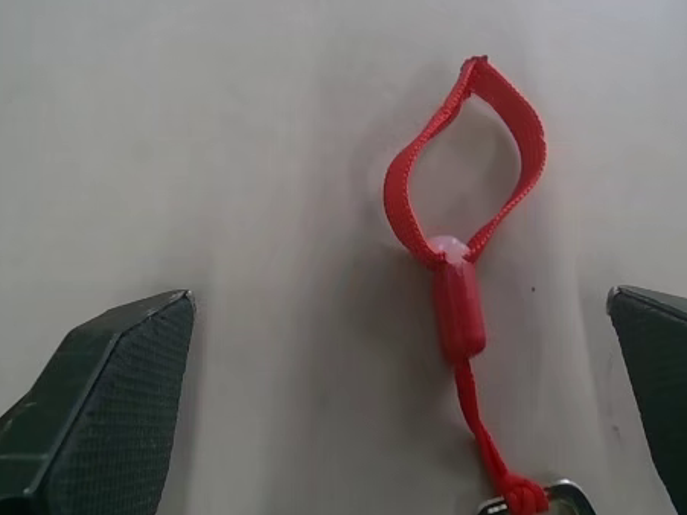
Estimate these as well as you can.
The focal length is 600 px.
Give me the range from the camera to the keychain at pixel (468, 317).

The keychain at pixel (468, 317) sits about 10.6 cm away.

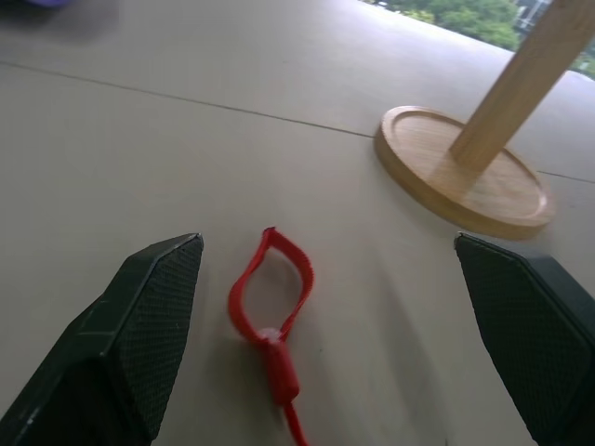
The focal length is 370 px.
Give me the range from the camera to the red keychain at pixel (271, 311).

The red keychain at pixel (271, 311) sits about 12.7 cm away.

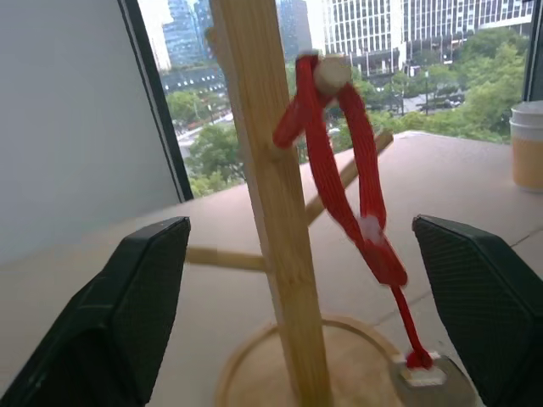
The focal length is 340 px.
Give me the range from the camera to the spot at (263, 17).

The spot at (263, 17) sits about 12.1 cm away.

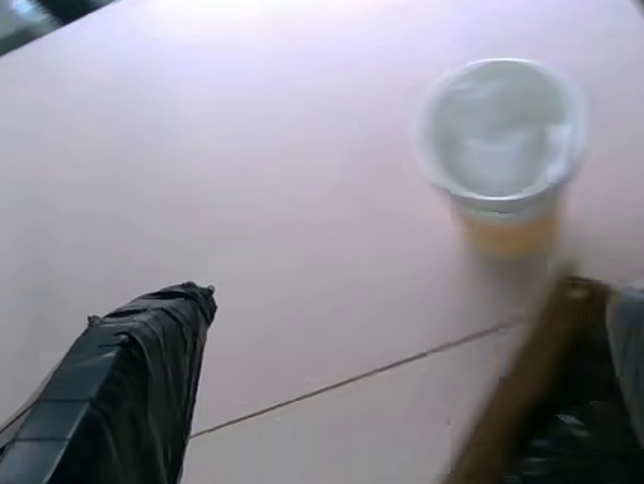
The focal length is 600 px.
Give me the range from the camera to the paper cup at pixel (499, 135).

The paper cup at pixel (499, 135) sits about 29.6 cm away.

